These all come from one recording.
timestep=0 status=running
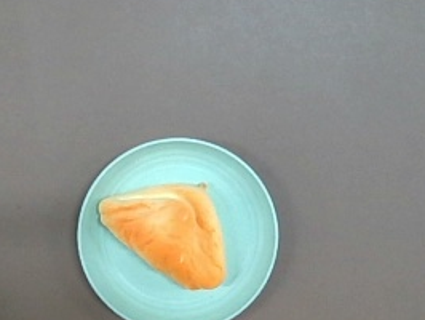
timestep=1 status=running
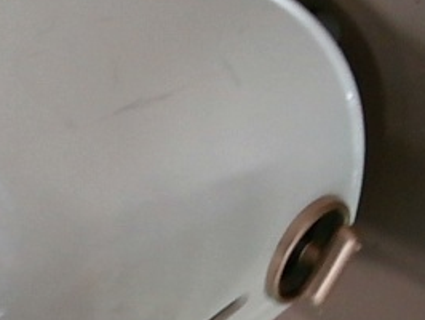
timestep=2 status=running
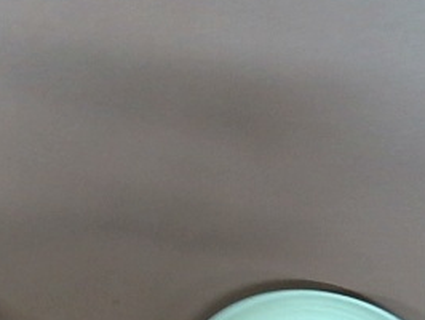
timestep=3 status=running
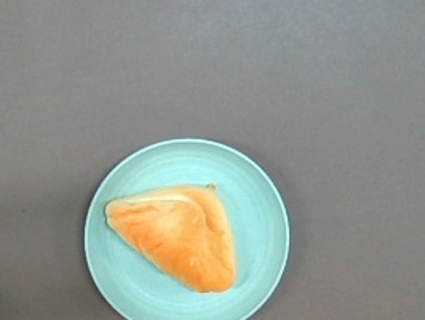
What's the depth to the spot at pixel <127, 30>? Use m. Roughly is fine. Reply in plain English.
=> Roughly 0.59 m from the viewpoint.
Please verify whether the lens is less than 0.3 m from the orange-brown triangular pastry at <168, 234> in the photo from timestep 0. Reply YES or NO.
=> NO
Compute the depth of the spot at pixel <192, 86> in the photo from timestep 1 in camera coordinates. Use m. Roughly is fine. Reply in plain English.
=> 0.17 m or so.
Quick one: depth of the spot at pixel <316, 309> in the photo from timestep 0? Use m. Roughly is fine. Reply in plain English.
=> It's roughly 0.64 m from the lens.
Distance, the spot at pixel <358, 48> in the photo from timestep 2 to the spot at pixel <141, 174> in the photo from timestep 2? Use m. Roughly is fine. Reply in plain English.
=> Straight line: 0.17 m.
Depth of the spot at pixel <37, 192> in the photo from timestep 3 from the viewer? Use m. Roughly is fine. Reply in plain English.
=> 0.60 m or so.
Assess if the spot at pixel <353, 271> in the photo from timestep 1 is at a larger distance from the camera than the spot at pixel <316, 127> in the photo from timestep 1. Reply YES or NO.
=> YES
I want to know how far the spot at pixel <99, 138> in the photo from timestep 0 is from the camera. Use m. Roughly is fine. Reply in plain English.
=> I'd estimate 0.61 m.
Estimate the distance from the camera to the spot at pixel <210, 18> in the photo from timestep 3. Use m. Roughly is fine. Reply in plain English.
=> It's about 0.59 m away.
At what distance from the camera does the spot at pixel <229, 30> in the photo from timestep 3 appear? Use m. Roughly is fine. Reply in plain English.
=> It's 0.60 m away.
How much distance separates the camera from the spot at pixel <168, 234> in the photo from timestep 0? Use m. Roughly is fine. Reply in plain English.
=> 0.58 m or so.
